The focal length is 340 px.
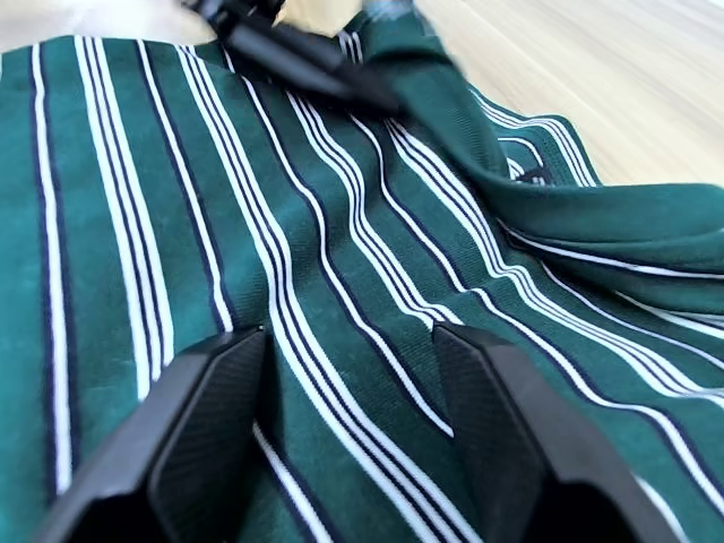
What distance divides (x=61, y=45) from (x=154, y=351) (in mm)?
143

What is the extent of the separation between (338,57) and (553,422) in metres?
0.16

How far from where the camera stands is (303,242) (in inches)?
4.71

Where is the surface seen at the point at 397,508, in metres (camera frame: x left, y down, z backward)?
(-0.008, 0.051, -0.081)

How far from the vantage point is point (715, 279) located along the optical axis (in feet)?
0.36

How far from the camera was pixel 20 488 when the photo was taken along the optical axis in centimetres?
7.0

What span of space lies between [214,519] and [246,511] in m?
0.01

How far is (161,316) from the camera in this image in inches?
3.63

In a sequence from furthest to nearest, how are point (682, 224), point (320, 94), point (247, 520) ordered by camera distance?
1. point (320, 94)
2. point (682, 224)
3. point (247, 520)

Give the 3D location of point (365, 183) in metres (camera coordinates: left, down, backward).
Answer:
(-0.002, -0.045, -0.143)

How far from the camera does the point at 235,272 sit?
10.8cm

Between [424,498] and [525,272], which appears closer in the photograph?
[424,498]

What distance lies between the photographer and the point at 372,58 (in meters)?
0.17

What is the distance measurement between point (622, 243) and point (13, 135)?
0.21 m

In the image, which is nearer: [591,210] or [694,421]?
[694,421]

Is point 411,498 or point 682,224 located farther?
point 682,224

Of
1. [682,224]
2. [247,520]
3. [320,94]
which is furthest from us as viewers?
[320,94]

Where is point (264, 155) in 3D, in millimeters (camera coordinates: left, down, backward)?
(39, -54, -137)

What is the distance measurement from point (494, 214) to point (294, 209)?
8.2cm

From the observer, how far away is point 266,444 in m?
0.09

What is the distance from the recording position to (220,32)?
0.16m

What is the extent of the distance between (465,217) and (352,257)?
5.0 cm

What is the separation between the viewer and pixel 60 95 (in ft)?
0.41
